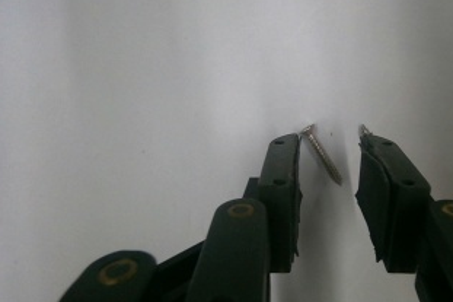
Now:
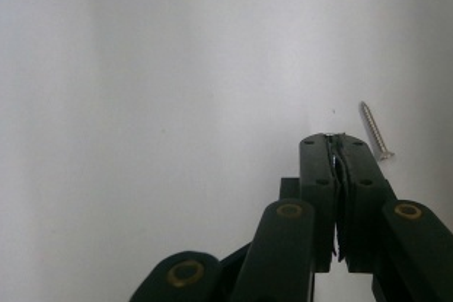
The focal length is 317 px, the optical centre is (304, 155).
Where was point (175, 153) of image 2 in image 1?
[157, 179]
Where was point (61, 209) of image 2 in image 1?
[27, 240]
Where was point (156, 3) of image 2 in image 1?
[137, 12]
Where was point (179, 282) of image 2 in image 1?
on the gripper
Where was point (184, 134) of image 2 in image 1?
[167, 159]
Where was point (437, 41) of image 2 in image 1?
[443, 63]
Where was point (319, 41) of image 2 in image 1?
[317, 59]
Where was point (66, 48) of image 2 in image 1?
[33, 60]
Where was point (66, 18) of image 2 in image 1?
[33, 25]
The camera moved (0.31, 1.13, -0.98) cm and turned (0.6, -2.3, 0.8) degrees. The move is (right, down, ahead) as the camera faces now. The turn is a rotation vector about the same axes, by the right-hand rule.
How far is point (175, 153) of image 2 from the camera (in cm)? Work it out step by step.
In image 1: (157, 179)
Lens distortion: small
Without the rotation = (157, 179) rotated by (-0.6, 2.3, -0.8) degrees = (172, 184)
Parallax in y = 184 - 153 = 31 px
Pixels from centre = 184 - 155 = 29 px
Depth = (focal length × move down - pixels from centre × move ahead) / parallax = (317 × 1.13 - 29 × (-0.98)) / 31 = (358.21 - (-28.42)) / 31 = 386.63 / 31 = 12.5 cm
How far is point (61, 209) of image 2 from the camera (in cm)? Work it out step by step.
In image 1: (27, 240)
Lens distortion: small
Without the rotation = (27, 240) rotated by (-0.6, 2.3, -0.8) degrees = (49, 244)
Parallax in y = 244 - 209 = 35 px
Pixels from centre = 244 - 155 = 89 px
Depth = (focal length × move down - pixels from centre × move ahead) / parallax = (317 × 1.13 - 89 × (-0.98)) / 35 = (358.21 - (-87.22)) / 35 = 445.43 / 35 = 12.7 cm
